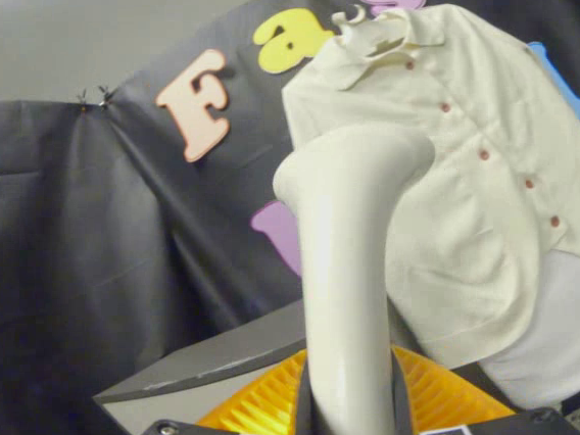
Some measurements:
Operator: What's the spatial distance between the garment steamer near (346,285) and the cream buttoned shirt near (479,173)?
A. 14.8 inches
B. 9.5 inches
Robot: A.
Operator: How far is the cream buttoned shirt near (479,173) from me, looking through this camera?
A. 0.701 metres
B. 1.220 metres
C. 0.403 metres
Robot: C.
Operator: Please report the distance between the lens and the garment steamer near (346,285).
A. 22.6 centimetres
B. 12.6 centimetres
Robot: B.
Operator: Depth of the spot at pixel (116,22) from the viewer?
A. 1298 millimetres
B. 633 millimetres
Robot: A.
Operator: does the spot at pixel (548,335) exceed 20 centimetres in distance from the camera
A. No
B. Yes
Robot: B.
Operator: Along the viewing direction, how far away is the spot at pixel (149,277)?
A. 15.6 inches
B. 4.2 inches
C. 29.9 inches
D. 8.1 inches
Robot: C.
